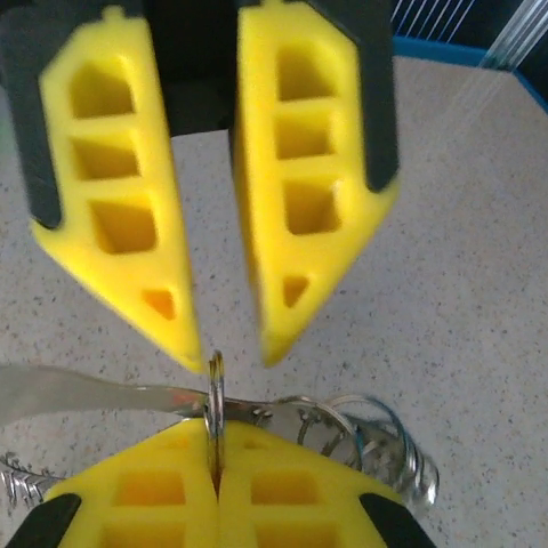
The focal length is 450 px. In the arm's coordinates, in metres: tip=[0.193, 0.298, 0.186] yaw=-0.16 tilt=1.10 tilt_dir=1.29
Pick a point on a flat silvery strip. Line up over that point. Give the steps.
Flat silvery strip: at (50, 394)
Going straight down, the gripper lands at: (142, 539)
Gap right in the picture ≈ -0.059 m
Gap up in the picture ≈ 0.071 m
Picture right, in the arm's axes = (cos(yaw), sin(yaw)) = (cos(-0.16), sin(-0.16)) = (0.987, -0.159)
Picture up, in the arm's axes = (-sin(yaw), cos(yaw)) = (0.159, 0.987)
Move = gap right × picture right + gap up × picture up = -0.059 × (0.987, -0.159) + 0.071 × (0.159, 0.987) = (-0.047, 0.079) m
Target = tip + move = (0.193, 0.298) + (-0.047, 0.079) = (0.146, 0.377) m
Distance to move = √((-0.047)² + 0.079²) = 0.092 m
Lined up before moving (within 0.02 m)? 0.092 ≥ 0.02, so no
